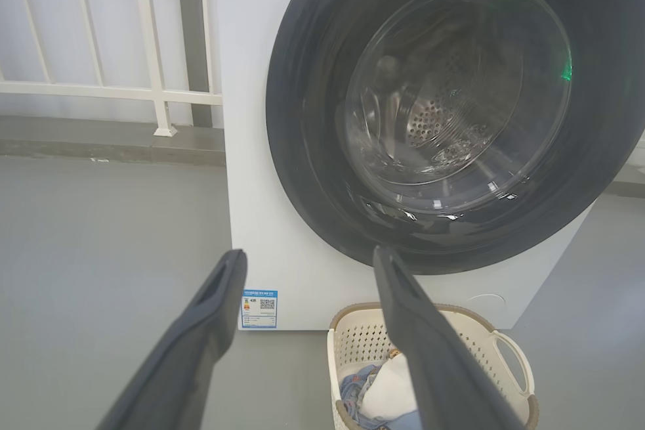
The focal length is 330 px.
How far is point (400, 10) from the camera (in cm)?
36.3
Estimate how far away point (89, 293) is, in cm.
67.6
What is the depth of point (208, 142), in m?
1.177
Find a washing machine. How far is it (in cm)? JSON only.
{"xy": [440, 92], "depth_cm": 45.9}
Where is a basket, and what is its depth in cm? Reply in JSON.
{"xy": [359, 340], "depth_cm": 59.0}
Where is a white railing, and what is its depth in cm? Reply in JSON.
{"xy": [157, 94], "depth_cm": 112.0}
